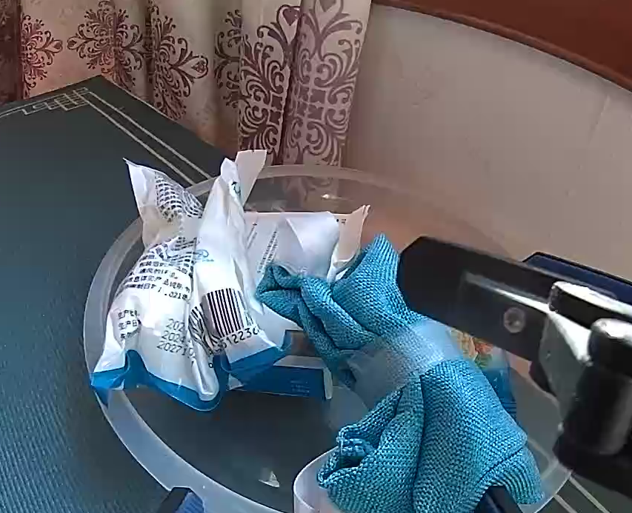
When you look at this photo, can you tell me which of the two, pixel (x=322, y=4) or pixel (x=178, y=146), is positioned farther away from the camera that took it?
pixel (x=178, y=146)
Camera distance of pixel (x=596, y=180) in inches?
8.1
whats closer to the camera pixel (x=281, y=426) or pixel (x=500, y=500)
pixel (x=500, y=500)
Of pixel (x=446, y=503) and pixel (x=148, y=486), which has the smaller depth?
pixel (x=446, y=503)
